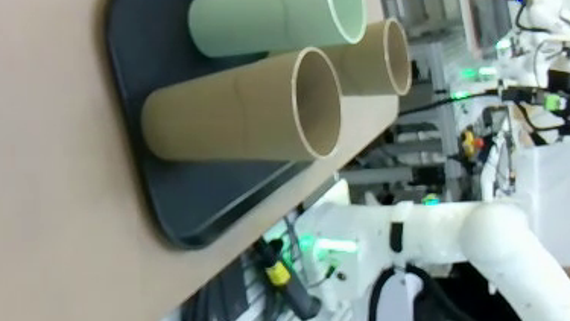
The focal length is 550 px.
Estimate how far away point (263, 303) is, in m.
0.89
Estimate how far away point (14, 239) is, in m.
0.36
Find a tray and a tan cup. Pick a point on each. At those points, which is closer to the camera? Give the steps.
Tray: at (195, 198), depth ≈ 53.5 cm
Tan cup: at (269, 108), depth ≈ 39.5 cm
Comparison: 39.5 < 53.5
Closer to the camera: tan cup
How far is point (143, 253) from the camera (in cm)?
47.3
